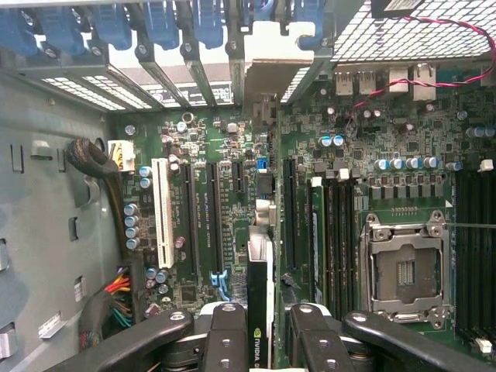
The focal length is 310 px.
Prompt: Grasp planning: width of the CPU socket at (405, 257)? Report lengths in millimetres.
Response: 73

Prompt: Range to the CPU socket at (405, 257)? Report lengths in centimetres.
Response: 25.2

